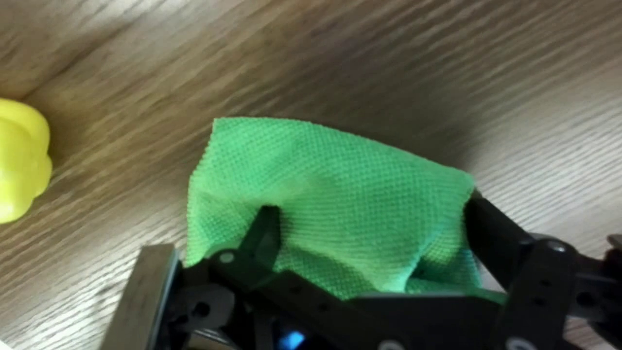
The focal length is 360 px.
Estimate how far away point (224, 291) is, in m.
0.11
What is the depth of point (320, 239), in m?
0.14
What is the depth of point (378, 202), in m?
0.14
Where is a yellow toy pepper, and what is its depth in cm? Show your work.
Location: (21, 160)
Edge pixels: (26, 104), (26, 212)
Span in pixels = 212 − 104 = 108 px
Real span ≈ 4.1 cm
Distance = focal length × real span / span in pixels = 360 × 4.1 / 108 = 13.7 cm
